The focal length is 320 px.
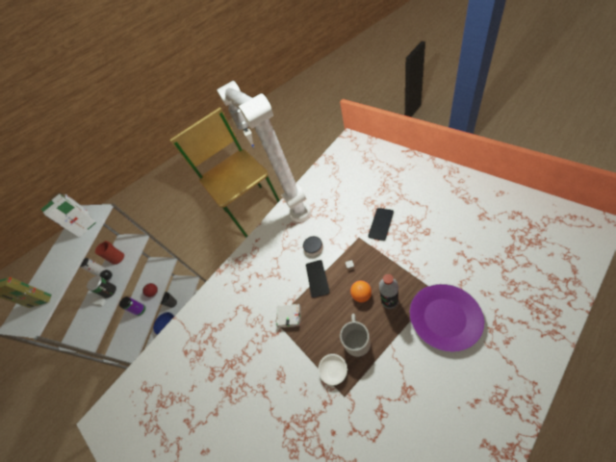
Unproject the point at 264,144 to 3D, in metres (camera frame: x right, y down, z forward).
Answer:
(-0.149, -0.294, 1.082)

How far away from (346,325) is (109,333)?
223.6 centimetres

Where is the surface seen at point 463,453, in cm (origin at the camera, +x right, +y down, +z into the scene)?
(42.1, 60.3, 85.8)

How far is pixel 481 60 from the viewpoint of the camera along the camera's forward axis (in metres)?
1.94

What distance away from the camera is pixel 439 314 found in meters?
1.06

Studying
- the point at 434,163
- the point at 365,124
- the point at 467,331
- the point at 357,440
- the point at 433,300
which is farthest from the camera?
the point at 365,124

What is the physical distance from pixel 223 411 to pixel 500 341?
36.12 inches

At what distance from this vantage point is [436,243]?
1.21 meters

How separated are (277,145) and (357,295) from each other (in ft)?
1.94

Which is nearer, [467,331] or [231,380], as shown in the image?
[467,331]

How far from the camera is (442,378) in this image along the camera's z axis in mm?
964

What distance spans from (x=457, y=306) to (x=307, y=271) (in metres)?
0.55

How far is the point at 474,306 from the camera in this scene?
3.395 ft

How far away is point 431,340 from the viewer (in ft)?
3.32

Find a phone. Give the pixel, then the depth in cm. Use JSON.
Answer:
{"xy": [380, 224], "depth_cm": 129.9}

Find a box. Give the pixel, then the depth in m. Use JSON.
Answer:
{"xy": [288, 316], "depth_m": 1.156}

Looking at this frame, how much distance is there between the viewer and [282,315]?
1163mm

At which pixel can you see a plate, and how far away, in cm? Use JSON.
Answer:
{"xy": [447, 318], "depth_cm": 104.9}

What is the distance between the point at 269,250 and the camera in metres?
1.37

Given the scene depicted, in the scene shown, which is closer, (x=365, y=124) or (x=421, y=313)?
(x=421, y=313)
